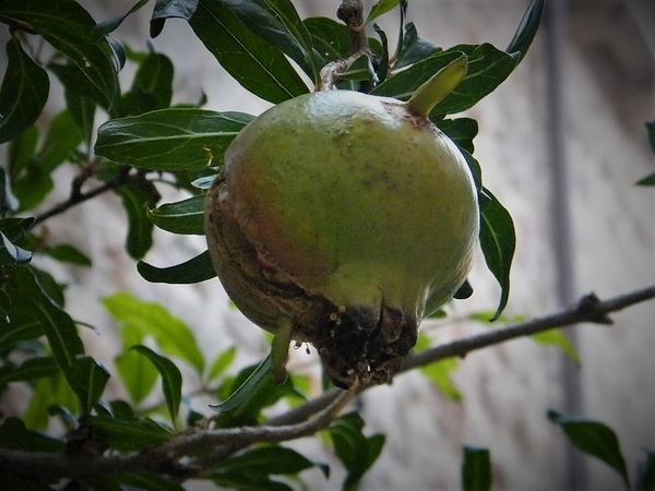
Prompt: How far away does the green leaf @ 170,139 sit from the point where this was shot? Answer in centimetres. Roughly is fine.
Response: 35 centimetres

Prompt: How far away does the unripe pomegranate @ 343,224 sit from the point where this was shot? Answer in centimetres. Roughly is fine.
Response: 29 centimetres

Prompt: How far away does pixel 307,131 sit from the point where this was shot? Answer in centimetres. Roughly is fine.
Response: 30 centimetres

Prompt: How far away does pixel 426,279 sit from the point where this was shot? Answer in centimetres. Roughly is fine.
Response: 30 centimetres

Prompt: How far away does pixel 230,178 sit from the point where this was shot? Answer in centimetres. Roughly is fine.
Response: 30 centimetres

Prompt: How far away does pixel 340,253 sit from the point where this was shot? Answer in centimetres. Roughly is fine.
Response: 29 centimetres

